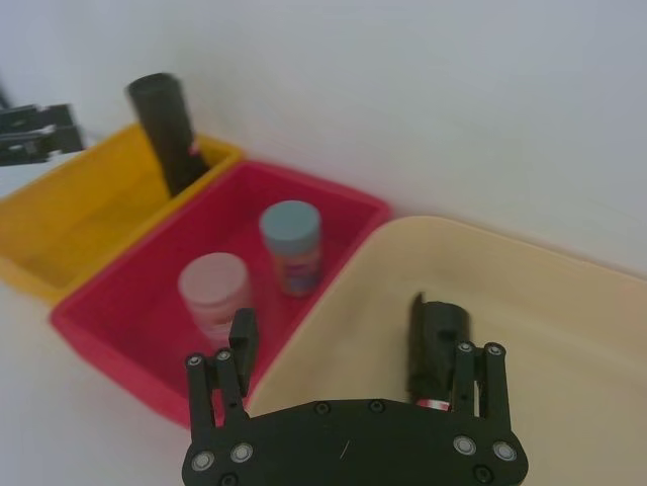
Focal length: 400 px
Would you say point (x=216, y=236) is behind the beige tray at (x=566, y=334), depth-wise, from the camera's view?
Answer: yep
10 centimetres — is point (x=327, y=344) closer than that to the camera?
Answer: nope
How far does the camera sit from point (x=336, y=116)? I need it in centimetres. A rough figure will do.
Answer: The depth is 37 centimetres.
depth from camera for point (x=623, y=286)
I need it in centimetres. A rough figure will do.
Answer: Somewhere near 28 centimetres.
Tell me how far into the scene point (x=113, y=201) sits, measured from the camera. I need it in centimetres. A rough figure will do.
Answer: 50 centimetres or so.
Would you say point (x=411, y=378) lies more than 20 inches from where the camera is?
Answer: nope
